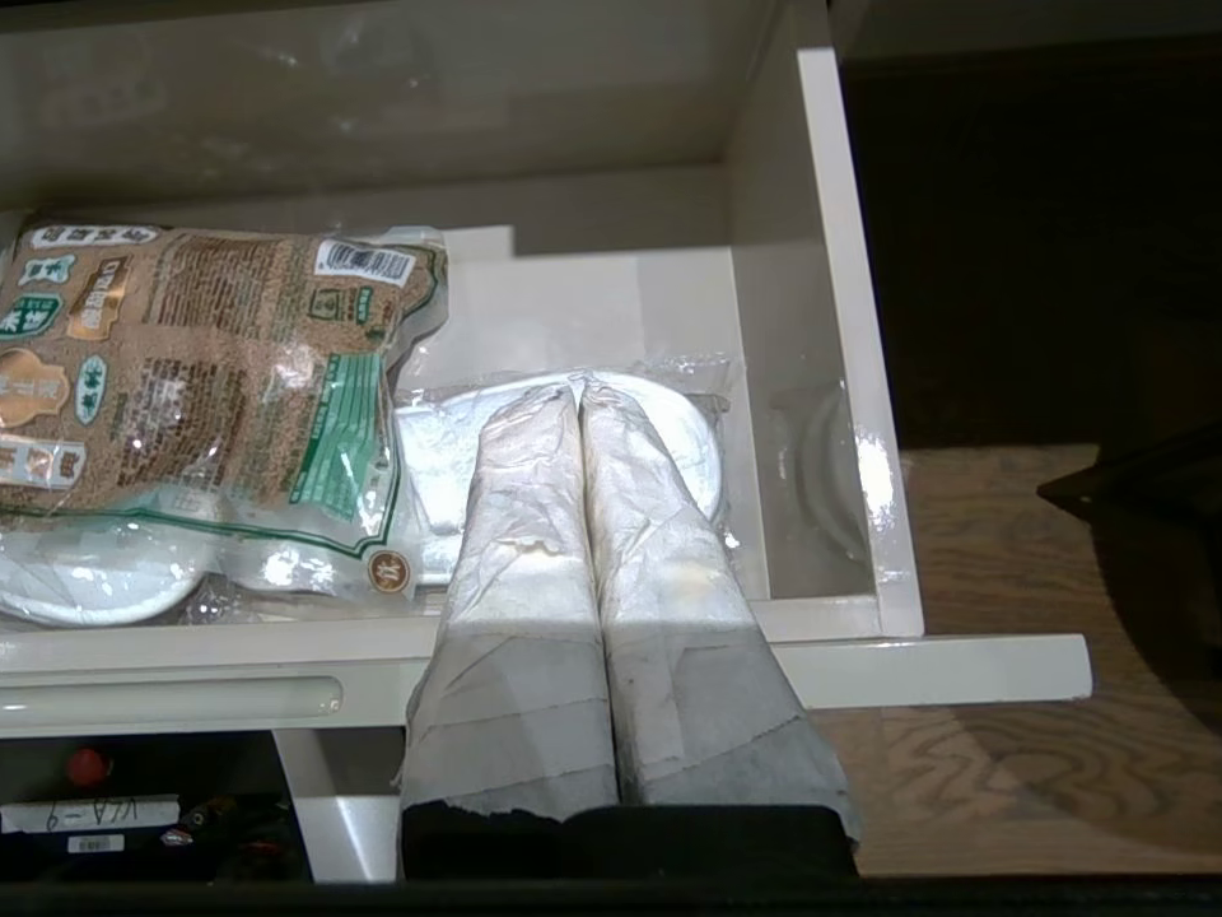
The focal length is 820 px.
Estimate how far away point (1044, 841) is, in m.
0.806
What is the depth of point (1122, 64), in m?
0.958
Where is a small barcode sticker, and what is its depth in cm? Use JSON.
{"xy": [385, 265], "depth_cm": 46.6}
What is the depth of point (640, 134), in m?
0.473
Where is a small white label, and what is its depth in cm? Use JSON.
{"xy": [57, 237], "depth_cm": 48.5}
